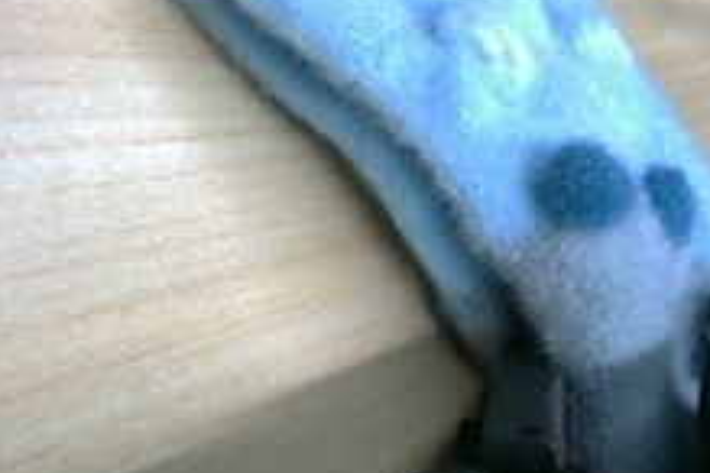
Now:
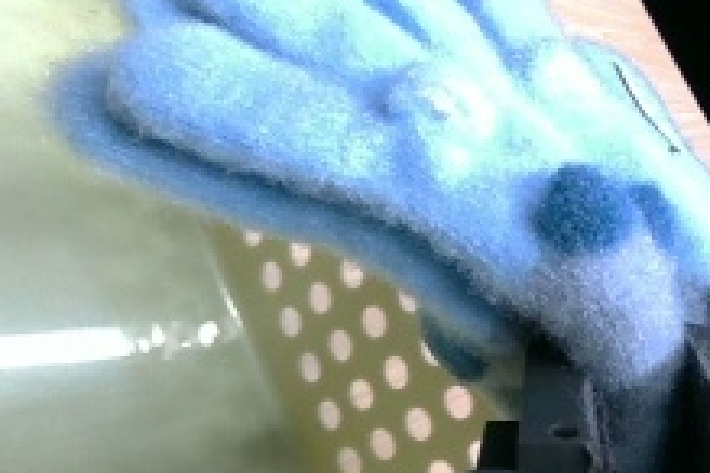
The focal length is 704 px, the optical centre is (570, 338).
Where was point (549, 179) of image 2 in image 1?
moved
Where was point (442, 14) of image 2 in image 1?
moved
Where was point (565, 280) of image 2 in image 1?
moved
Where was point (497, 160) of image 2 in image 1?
moved
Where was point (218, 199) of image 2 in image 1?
moved
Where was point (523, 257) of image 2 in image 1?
moved
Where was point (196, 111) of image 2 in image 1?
moved
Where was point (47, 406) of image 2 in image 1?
out of view
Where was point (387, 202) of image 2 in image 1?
moved
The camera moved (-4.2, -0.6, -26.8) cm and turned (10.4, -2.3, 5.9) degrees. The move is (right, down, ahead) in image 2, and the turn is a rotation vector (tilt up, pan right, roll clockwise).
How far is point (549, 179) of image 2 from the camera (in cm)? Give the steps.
Same point in image 1: it moved, so can't triangulate
Depth by eye ≈ 9.4 cm
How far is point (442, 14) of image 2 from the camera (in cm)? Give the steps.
Same point in image 1: it moved, so can't triangulate
Depth by eye ≈ 9.8 cm
